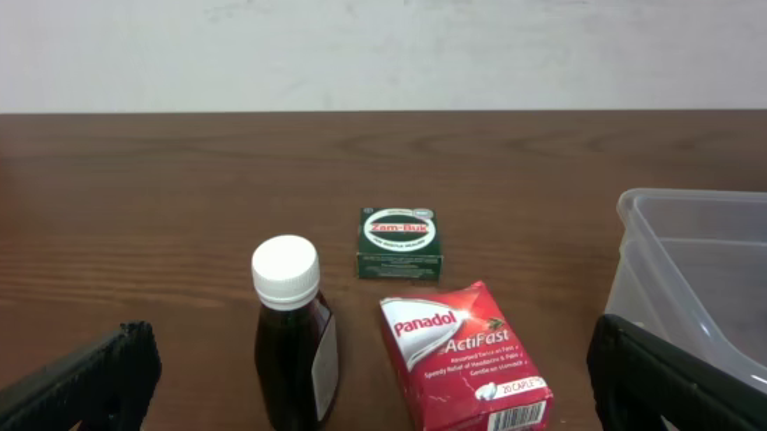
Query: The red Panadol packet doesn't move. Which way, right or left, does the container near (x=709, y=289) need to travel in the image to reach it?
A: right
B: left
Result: B
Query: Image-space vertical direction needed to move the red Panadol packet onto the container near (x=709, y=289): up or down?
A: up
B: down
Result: A
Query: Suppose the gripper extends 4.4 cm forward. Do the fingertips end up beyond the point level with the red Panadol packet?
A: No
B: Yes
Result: A
